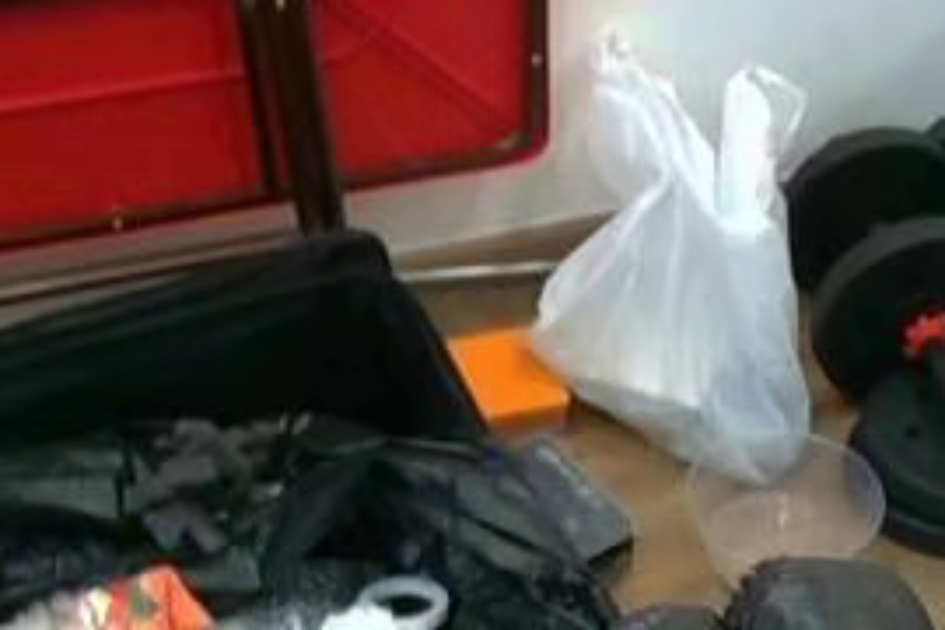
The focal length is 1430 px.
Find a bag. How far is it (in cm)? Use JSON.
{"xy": [670, 316], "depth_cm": 131.5}
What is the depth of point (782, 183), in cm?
151.0
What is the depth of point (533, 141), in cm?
135.1
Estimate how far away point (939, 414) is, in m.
1.316
